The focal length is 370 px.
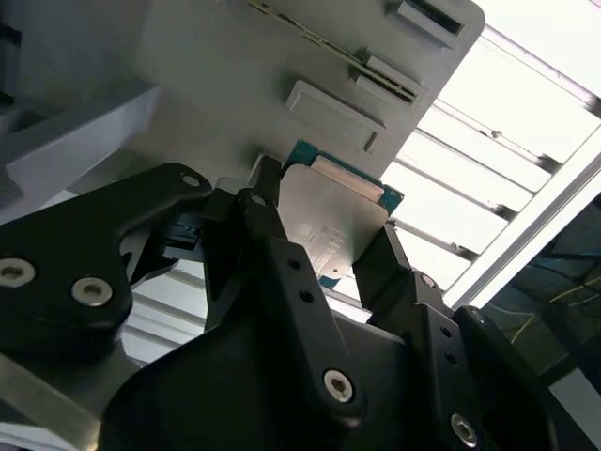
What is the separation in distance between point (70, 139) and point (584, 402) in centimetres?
189.7

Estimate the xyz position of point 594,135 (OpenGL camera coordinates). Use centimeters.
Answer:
(18.0, 5.4, -22.4)

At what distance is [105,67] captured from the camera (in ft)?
0.677

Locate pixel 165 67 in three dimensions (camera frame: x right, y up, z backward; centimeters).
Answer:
(-7.4, 8.7, -20.5)

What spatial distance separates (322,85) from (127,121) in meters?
0.105

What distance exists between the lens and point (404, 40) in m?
0.194

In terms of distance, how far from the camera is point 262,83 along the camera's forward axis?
0.208m

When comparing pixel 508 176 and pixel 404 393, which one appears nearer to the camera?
pixel 404 393

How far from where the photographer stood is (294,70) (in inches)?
8.04

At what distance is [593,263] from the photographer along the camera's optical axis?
1.239 meters

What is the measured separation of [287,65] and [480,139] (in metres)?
0.126

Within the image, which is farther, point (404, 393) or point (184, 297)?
point (184, 297)

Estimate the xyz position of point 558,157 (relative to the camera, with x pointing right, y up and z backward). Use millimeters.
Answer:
(164, 42, -232)

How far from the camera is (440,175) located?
0.240 meters

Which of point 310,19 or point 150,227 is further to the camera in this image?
point 310,19

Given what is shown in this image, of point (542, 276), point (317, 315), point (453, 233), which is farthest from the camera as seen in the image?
point (542, 276)

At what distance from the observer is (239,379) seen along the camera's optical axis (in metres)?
0.065

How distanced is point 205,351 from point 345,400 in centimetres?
2.6

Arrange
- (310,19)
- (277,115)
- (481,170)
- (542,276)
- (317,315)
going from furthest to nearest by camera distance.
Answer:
(542,276) > (481,170) > (277,115) > (310,19) > (317,315)

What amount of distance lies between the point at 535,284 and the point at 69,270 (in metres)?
1.510

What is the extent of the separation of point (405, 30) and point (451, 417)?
18.6 cm

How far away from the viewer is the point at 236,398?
0.061 m

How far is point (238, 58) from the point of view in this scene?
20.2cm
